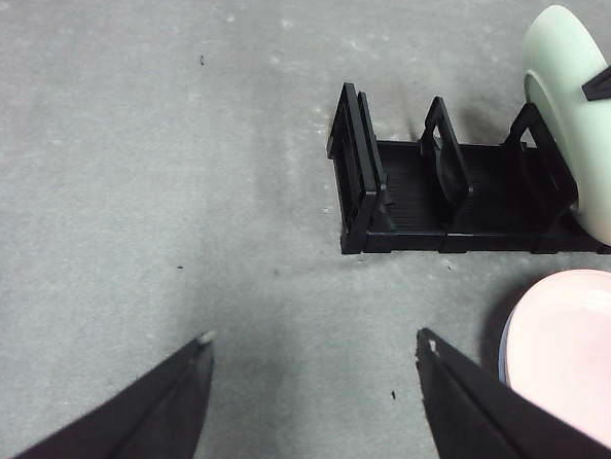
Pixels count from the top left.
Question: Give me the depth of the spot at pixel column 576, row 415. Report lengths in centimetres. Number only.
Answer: 32.6

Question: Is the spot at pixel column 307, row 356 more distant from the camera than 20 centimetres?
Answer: yep

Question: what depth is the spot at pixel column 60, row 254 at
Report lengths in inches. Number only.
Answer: 13.7

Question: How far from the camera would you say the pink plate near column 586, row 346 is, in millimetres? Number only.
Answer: 354

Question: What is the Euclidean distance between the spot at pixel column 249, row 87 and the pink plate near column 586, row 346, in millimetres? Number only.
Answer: 382

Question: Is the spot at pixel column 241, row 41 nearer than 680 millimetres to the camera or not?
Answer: yep

